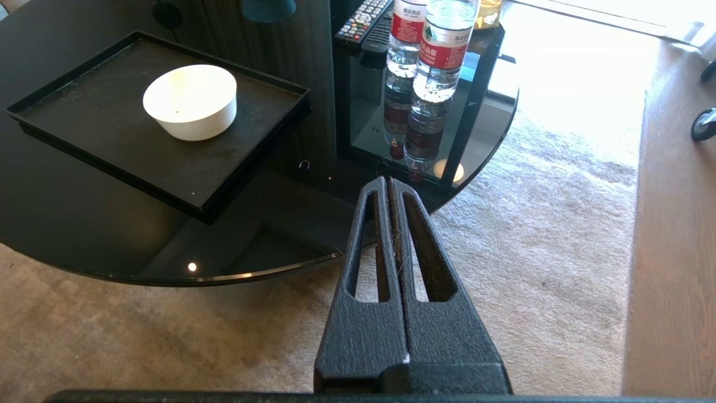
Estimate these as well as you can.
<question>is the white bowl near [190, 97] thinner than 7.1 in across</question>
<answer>yes</answer>
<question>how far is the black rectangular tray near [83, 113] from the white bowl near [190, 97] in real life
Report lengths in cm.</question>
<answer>15.7 cm</answer>
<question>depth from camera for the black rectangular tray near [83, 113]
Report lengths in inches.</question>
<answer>20.2 in</answer>
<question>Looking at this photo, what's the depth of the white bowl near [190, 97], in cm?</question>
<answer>51.2 cm</answer>
